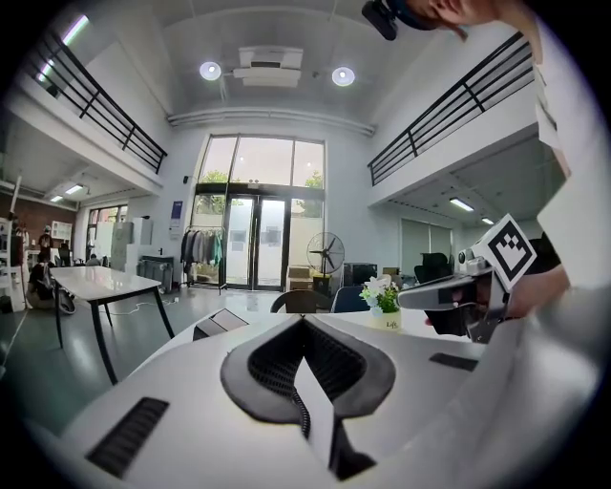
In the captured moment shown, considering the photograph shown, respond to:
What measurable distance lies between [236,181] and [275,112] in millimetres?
2253

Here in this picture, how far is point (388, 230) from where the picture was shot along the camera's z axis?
3.72 meters

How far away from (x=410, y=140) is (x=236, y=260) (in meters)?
4.77

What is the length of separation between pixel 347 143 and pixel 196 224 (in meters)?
4.84

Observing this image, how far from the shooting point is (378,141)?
3.35 meters

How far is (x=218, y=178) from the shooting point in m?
3.42

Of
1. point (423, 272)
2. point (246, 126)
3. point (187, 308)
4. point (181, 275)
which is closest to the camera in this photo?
point (423, 272)

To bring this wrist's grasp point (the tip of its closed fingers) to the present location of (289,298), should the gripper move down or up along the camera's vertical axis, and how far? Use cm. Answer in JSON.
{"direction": "down", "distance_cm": 41.0}

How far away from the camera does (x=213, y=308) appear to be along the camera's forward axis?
2136 millimetres

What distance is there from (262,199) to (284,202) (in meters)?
0.58

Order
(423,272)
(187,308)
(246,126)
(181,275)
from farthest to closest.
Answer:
(246,126)
(181,275)
(187,308)
(423,272)

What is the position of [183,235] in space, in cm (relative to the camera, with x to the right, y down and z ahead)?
(-269.5, -19.4, 270.8)

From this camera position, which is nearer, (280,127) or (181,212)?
(181,212)

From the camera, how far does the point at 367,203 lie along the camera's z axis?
12.066 ft

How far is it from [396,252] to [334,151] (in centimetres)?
341.6

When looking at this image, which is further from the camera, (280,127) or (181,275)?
(280,127)

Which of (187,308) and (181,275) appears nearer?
(187,308)

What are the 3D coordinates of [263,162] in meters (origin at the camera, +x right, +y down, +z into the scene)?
(-1.092, -2.260, 3.627)

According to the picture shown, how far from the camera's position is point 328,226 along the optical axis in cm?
348.6

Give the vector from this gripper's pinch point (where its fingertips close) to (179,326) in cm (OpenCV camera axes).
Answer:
(-166.5, 105.3, 131.7)

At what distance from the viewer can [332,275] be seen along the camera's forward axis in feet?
10.48

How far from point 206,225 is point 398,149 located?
5.08m

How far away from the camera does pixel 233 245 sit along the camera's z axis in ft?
11.06

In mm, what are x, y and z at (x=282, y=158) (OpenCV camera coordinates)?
(-598, -2432, 3699)

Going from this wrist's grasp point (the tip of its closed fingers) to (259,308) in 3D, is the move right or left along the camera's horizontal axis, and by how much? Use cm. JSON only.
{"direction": "left", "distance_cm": 81.5}

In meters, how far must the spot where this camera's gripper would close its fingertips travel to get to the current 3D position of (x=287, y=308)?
1.15

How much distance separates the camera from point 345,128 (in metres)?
3.61
